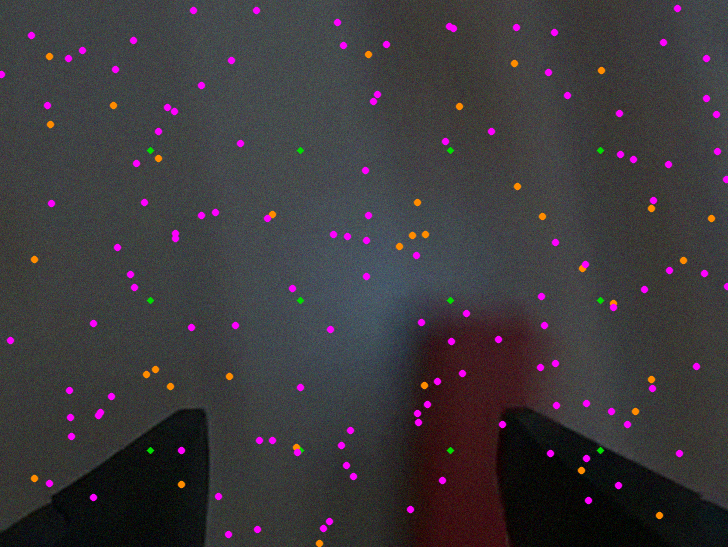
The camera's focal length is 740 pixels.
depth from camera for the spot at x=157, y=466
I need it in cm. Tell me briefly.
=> Somewhere near 8.1 centimetres.
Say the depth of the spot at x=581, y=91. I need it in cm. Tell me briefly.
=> Its depth is about 19.1 centimetres.
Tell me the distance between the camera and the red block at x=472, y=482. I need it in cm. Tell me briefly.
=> The red block at x=472, y=482 sits about 15.2 centimetres away.
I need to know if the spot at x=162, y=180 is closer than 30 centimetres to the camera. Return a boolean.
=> True
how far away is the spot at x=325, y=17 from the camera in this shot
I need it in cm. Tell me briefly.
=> It's about 18.2 centimetres away.
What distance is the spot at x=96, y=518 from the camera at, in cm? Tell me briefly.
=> Its depth is about 6.8 centimetres.
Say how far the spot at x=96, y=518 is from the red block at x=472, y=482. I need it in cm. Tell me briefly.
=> I get 9.8 centimetres.
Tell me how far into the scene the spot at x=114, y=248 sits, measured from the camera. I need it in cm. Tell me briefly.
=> Around 16.2 centimetres.
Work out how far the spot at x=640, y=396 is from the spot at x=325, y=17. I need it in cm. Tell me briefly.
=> That's roughly 11.7 centimetres.
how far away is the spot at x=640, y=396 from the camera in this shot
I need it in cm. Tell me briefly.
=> Roughly 17.9 centimetres from the viewpoint.
